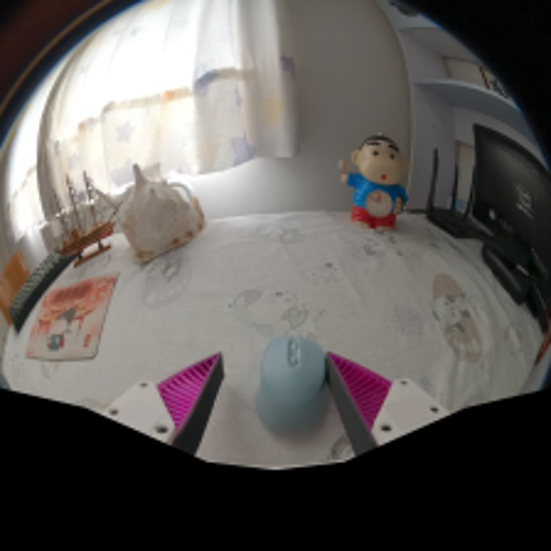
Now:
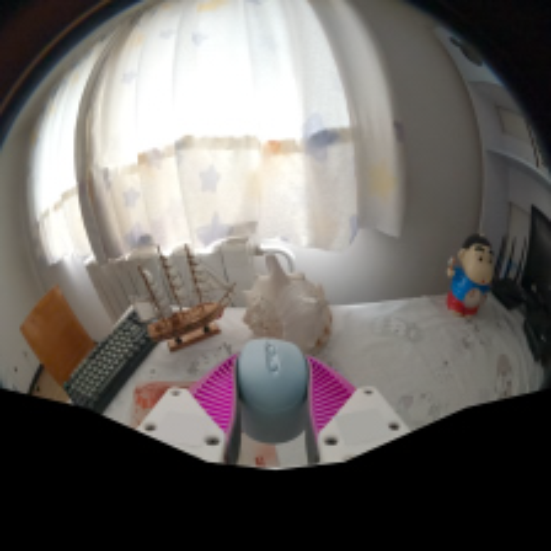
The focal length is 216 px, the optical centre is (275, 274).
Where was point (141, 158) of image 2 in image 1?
[80, 126]
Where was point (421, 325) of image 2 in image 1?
[304, 231]
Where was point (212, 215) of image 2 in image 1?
[126, 160]
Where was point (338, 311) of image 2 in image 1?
[214, 222]
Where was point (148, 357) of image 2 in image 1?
[60, 275]
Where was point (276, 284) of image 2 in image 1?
[137, 187]
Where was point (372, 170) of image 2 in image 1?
[264, 102]
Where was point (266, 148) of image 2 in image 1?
[163, 97]
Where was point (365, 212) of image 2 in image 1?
[260, 140]
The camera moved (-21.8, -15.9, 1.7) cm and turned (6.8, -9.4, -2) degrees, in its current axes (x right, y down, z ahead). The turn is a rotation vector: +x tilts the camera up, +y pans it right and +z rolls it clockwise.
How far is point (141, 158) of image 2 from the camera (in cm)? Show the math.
Match in image 1: (80, 126)
Lens distortion: too large to triangulate
Estimated depth: about 49.6 cm
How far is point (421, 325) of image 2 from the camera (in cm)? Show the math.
Match in image 1: (304, 231)
Lens distortion: too large to triangulate
Estimated depth: about 42.2 cm
